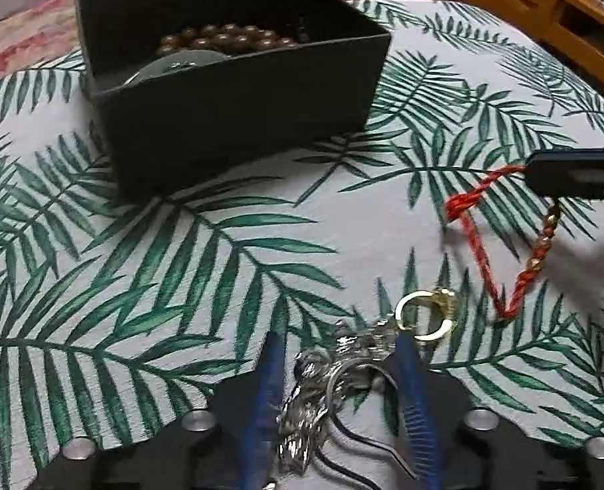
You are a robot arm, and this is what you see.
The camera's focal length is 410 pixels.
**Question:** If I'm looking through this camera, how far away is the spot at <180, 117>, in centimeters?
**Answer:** Around 14.2 centimeters.

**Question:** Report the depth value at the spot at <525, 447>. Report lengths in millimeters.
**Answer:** The depth is 63 millimeters.

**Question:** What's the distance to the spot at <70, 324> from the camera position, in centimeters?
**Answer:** I'd estimate 13.0 centimeters.

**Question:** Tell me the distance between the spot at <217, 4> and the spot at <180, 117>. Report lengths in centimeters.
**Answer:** Close to 13.3 centimeters.

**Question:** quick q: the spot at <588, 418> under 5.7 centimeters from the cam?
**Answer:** no

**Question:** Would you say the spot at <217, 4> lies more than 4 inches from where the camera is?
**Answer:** yes

